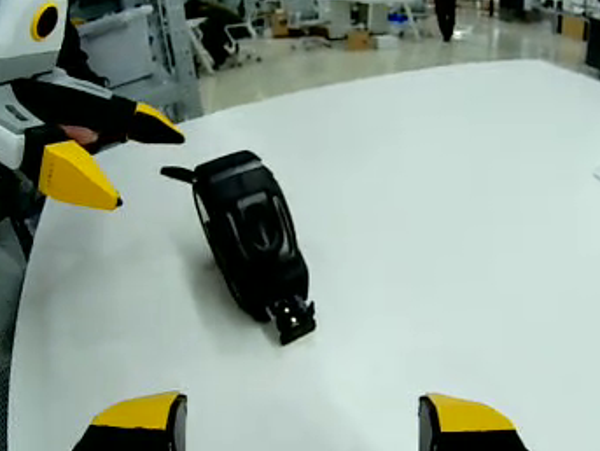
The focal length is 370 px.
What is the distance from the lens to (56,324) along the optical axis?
239 mm

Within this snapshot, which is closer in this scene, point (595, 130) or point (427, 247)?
point (427, 247)

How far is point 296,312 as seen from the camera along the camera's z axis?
218mm

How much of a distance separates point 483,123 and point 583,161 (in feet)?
0.502

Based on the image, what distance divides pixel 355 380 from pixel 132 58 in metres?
1.281

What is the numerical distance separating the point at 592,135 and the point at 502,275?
0.362 m

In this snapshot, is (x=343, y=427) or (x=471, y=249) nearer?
(x=343, y=427)

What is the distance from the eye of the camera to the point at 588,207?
0.902 feet

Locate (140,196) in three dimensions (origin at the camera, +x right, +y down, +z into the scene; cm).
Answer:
(-17.7, -3.1, 38.5)

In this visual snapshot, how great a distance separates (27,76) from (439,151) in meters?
0.403

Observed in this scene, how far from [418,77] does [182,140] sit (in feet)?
1.776

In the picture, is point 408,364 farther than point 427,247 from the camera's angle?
No

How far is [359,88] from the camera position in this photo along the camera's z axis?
2.019 ft

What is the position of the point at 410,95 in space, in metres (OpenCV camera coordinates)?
(0.182, -0.214, 0.565)

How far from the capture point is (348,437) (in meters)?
0.159

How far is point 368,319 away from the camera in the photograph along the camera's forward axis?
0.727ft

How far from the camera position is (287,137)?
0.466m

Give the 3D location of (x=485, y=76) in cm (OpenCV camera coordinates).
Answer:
(38.0, -30.4, 64.7)

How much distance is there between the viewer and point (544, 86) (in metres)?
0.592

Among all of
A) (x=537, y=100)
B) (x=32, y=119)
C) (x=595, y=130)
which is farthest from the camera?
(x=537, y=100)

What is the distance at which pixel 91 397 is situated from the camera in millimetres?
186

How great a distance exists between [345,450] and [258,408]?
0.051 m

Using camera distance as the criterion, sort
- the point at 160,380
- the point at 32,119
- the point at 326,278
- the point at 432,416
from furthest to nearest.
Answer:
the point at 326,278 → the point at 160,380 → the point at 32,119 → the point at 432,416
